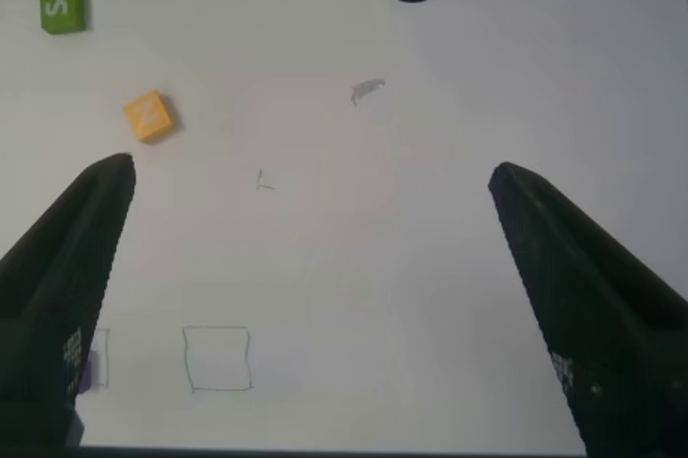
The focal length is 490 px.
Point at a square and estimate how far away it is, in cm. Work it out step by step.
Pixel: (215, 343)
Opposite edges: (216, 326), (218, 390)
Apparent size = √((218 - 216)² + (390 - 326)²) = 64 px
Physical size ≈ 4.8 cm
Distance = focal length · physical size / apparent size = 490 · 4.8 / 64 = 36.8 cm
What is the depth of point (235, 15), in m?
0.381
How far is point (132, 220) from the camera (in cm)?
37.6
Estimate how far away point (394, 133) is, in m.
0.367
